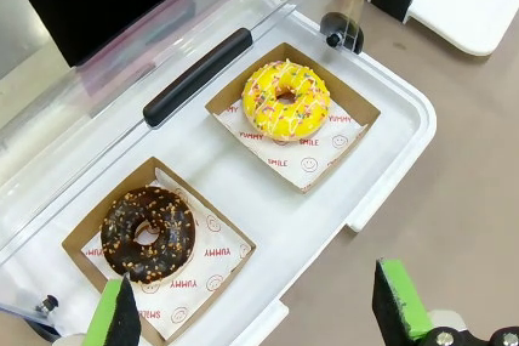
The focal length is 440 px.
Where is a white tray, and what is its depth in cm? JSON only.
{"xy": [289, 223], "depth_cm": 43.1}
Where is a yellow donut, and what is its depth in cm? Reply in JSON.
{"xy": [281, 120], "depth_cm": 45.0}
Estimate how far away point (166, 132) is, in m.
0.481
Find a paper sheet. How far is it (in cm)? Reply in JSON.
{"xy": [167, 301], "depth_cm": 39.6}
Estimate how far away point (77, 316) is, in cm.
37.9
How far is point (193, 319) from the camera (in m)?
0.386
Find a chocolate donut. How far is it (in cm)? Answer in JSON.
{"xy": [152, 262], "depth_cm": 38.3}
